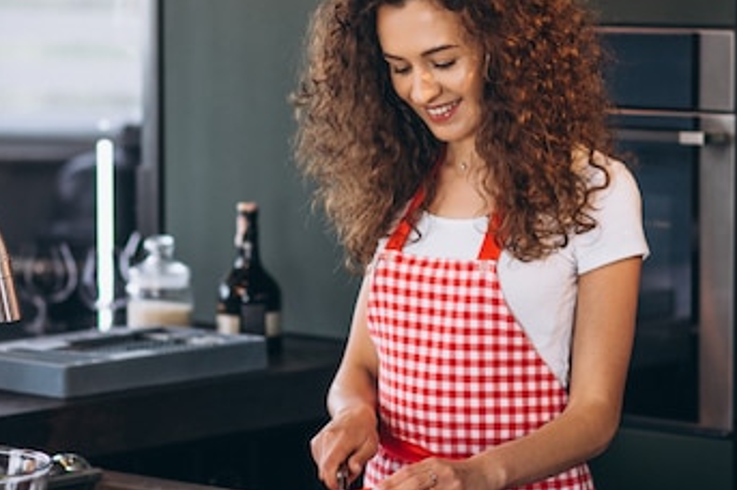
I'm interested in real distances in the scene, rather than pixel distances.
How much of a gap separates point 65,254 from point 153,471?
7.24ft

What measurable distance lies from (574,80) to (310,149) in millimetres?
435

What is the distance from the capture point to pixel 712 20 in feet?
11.4

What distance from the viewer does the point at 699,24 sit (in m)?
3.49

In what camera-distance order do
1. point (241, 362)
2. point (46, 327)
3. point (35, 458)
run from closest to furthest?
point (35, 458)
point (241, 362)
point (46, 327)

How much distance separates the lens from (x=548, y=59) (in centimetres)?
268

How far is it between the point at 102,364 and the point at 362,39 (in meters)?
0.86

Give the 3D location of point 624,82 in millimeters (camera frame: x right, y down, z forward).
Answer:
(466, -296, 3610)

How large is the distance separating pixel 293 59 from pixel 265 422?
887 mm

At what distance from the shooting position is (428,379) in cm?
269

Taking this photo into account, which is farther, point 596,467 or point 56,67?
point 56,67

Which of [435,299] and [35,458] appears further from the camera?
[435,299]

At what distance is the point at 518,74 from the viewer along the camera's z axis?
263 centimetres

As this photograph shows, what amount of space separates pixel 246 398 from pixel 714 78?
1000mm

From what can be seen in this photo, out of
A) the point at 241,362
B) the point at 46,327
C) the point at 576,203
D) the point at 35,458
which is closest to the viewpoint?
the point at 35,458

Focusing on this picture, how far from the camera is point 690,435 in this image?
3.57 m

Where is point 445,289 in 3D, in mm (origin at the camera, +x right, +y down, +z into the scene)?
(105, 60, 2681)

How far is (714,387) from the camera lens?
353 centimetres

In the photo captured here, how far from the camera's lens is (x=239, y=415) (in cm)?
350

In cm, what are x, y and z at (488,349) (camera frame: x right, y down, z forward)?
(16, 14, 266)

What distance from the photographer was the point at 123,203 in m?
5.50

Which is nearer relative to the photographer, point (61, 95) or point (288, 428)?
point (288, 428)

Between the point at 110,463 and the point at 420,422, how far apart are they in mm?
835
